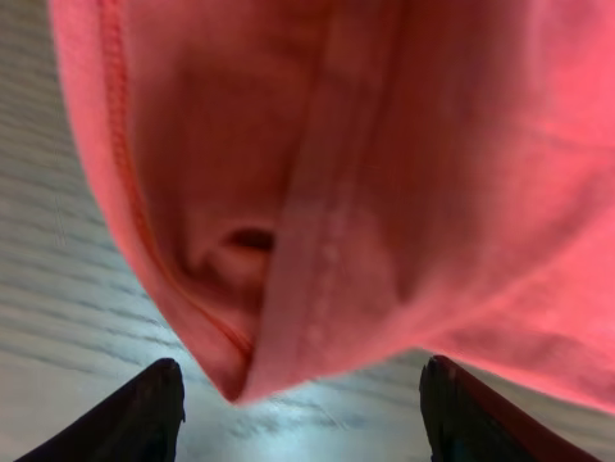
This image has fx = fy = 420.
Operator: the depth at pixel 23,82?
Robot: Its depth is about 106 mm.
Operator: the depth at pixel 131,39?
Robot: Its depth is about 103 mm.
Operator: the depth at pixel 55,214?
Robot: Its depth is about 116 mm.
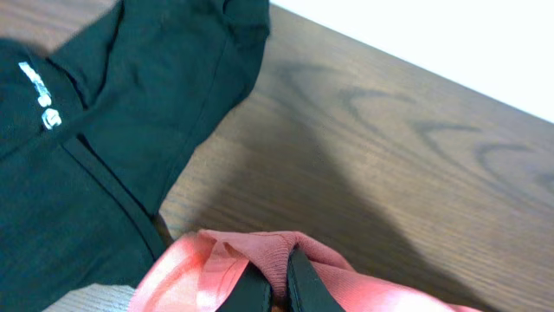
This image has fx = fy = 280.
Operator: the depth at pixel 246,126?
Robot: Its depth is about 322 mm.
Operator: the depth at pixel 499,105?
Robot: Its depth is about 416 mm.
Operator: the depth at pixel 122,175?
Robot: Its depth is about 265 mm.
